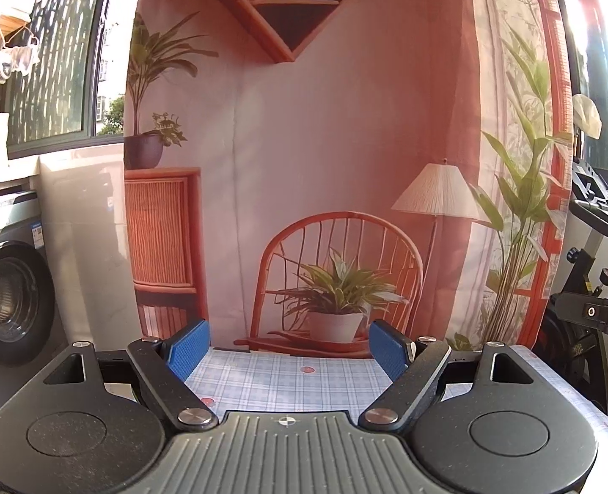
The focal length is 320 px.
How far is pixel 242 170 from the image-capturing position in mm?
673

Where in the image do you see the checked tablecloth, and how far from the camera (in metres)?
[290,381], 0.610 metres

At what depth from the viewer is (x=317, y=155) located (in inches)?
26.27

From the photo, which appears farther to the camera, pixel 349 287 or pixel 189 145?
pixel 349 287

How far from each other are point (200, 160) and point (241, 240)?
205mm

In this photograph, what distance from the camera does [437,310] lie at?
80.1 centimetres

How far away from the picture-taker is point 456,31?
578mm

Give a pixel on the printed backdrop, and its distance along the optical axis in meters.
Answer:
(336, 131), 0.653 meters

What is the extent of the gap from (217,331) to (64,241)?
0.891m

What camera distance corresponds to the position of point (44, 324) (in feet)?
3.179

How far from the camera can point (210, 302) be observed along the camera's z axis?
75.8 cm

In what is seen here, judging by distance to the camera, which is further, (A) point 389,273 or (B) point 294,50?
(A) point 389,273

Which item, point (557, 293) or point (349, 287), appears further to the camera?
point (557, 293)

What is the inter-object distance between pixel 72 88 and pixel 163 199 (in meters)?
1.076

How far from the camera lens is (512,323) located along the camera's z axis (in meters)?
0.809

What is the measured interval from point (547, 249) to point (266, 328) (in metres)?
0.862

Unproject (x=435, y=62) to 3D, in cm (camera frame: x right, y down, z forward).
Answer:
(31.3, -43.0, 60.5)

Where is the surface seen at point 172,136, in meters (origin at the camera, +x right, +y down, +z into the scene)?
(-0.294, -0.250, 0.640)

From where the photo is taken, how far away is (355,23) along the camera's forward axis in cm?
57.8

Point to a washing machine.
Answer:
[6, 296]
